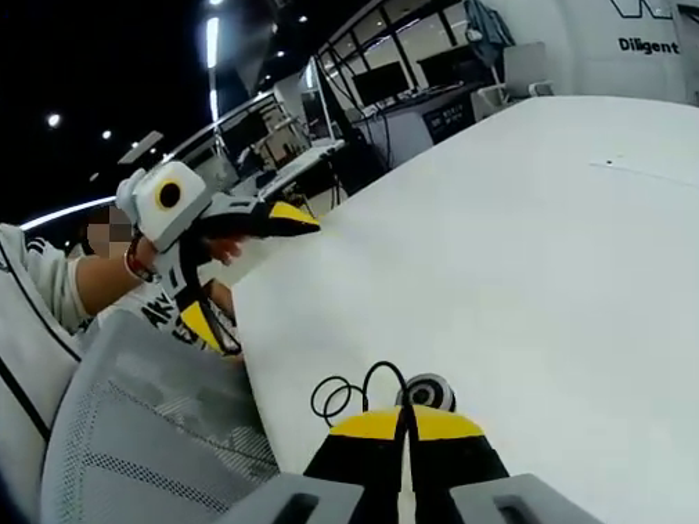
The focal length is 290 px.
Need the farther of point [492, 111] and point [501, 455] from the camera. Point [492, 111].
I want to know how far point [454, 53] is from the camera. 7.9 feet.
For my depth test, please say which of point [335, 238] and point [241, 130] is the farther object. Point [241, 130].
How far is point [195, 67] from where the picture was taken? 9.7 feet.
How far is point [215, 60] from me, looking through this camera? 8.9 feet.
